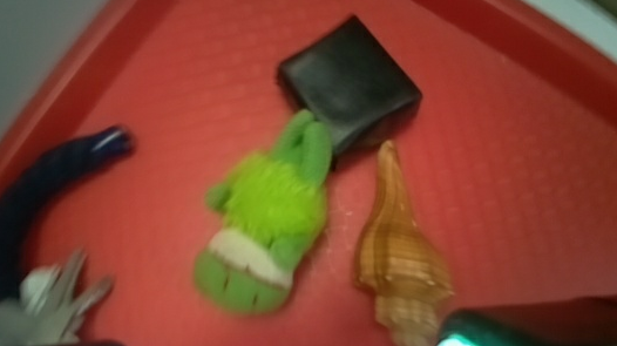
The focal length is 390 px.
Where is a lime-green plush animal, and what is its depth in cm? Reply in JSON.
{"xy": [271, 201], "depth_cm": 13.5}
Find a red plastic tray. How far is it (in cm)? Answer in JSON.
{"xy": [547, 165], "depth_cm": 16.3}
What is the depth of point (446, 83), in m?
0.169
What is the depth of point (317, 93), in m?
0.146
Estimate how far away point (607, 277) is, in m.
0.157
